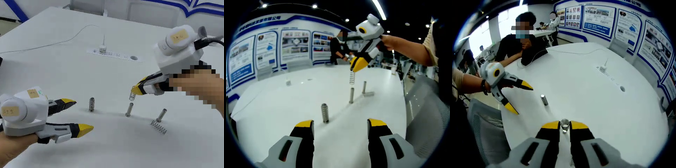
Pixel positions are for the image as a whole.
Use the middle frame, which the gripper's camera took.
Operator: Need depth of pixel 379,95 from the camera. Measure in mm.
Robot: approx. 311 mm
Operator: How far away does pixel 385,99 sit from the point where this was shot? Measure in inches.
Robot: approx. 11.0 in
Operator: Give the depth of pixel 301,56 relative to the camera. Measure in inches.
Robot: approx. 73.7 in
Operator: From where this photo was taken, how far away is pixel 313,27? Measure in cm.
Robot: approx. 175.3 cm
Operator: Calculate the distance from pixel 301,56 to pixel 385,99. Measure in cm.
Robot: approx. 225.4 cm
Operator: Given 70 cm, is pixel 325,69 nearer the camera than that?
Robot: no
